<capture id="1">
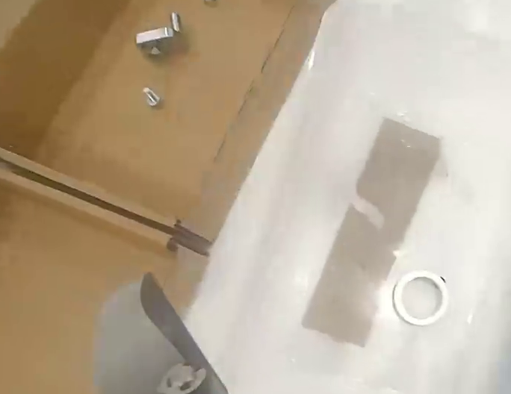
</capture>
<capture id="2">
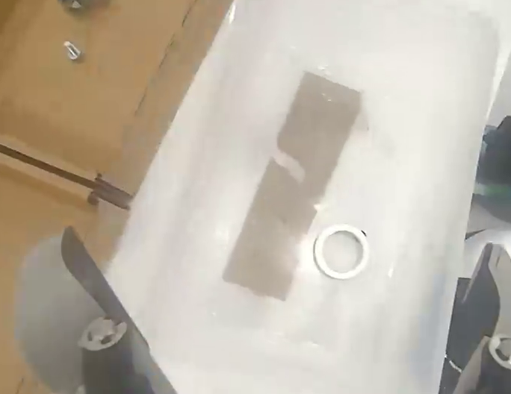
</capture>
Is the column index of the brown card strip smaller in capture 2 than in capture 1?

yes

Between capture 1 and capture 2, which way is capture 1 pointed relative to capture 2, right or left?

left

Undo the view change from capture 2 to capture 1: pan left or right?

right

